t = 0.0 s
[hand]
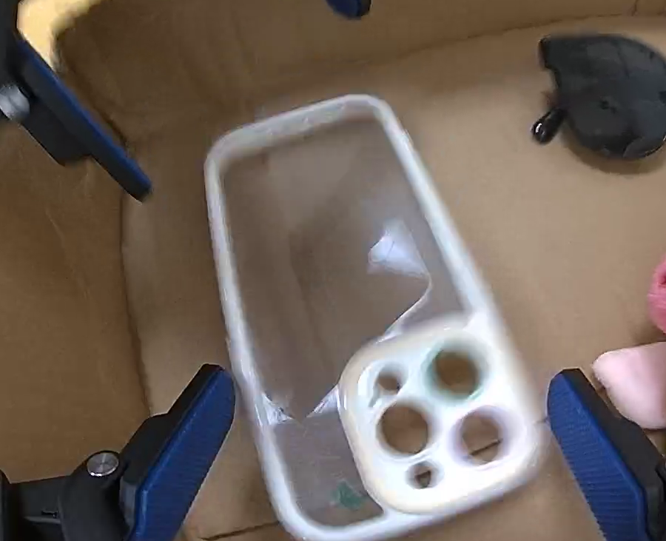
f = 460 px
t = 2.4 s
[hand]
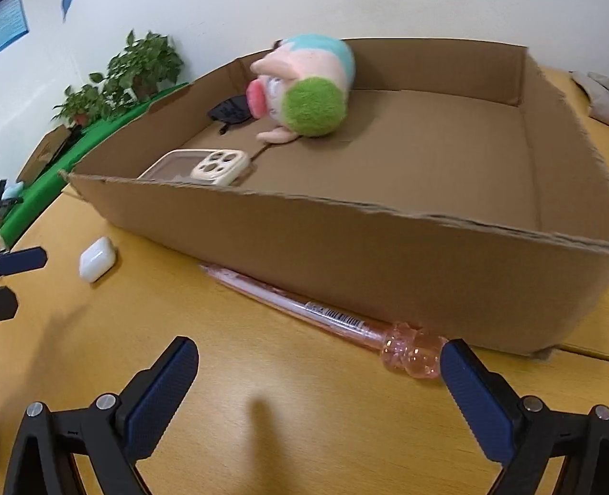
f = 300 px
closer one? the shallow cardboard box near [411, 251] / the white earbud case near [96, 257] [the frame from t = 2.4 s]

The shallow cardboard box

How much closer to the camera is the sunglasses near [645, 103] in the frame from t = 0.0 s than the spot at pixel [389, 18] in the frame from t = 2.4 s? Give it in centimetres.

44.8 centimeters

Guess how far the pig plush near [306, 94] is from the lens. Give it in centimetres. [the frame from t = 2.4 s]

21.1 centimeters

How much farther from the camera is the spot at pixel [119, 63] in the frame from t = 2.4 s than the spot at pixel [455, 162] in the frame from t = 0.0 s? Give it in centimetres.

77.0 centimeters

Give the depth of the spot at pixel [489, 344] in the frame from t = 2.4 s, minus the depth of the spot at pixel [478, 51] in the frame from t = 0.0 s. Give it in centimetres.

-8.4 centimeters

